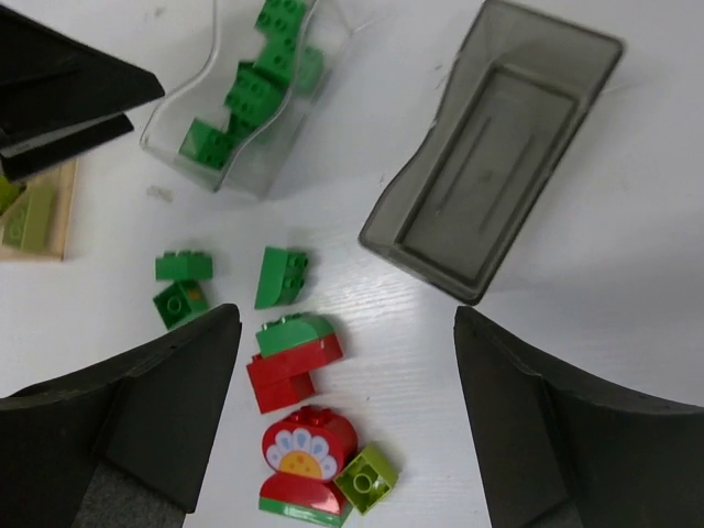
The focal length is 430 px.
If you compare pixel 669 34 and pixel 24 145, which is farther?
pixel 669 34

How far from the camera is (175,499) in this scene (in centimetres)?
10.1

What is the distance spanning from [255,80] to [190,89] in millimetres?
95

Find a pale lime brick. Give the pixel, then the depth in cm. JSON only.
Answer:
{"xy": [28, 215], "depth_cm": 38.2}

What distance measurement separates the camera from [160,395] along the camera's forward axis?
93 millimetres

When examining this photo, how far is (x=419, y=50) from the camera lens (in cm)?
31.9

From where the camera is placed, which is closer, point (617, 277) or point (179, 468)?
point (179, 468)

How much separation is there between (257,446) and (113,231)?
236 mm

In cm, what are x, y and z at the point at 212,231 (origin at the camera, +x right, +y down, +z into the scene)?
(-12.7, -2.5, 36.7)

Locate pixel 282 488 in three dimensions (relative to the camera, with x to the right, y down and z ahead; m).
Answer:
(-0.057, 0.162, 0.305)

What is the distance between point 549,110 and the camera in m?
0.290

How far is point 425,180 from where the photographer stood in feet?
1.027

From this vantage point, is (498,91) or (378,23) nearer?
(498,91)

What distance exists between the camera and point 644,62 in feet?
0.901

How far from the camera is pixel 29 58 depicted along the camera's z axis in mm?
191

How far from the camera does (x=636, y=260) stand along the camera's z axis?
10.69 inches

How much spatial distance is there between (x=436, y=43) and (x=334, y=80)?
81mm

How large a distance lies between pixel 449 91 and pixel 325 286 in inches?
6.47
